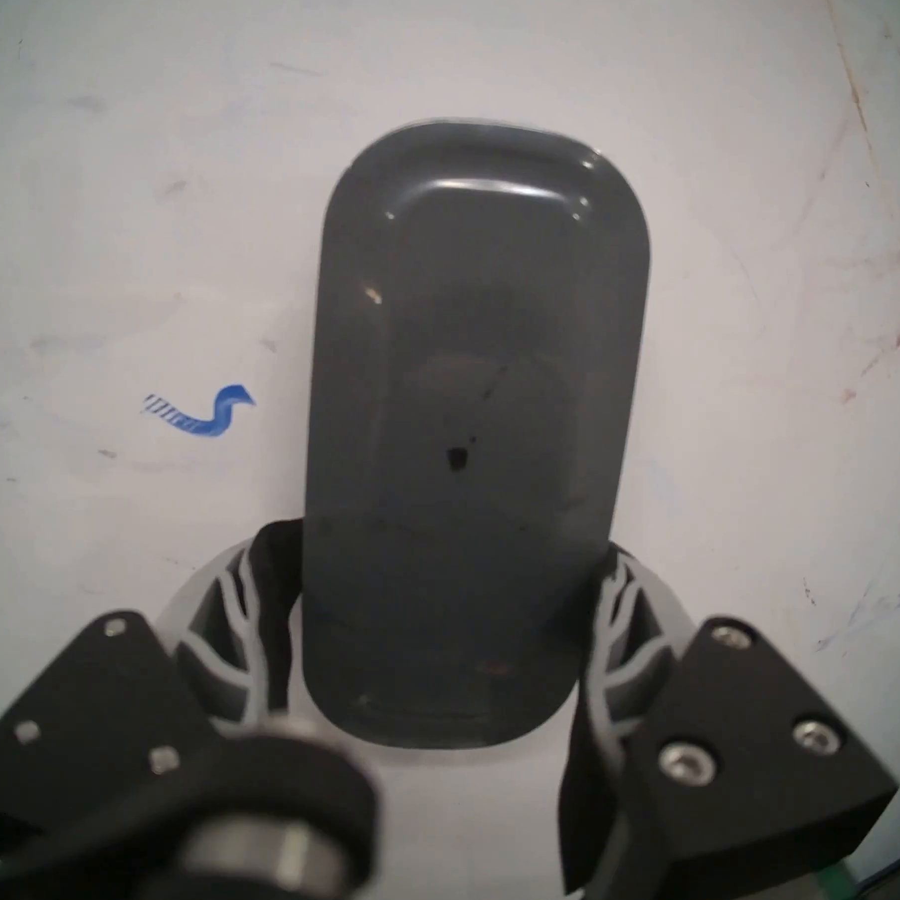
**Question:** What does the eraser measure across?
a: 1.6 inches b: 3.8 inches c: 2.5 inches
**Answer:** c

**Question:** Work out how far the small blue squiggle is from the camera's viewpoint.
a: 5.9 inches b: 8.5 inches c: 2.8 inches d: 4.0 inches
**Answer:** d

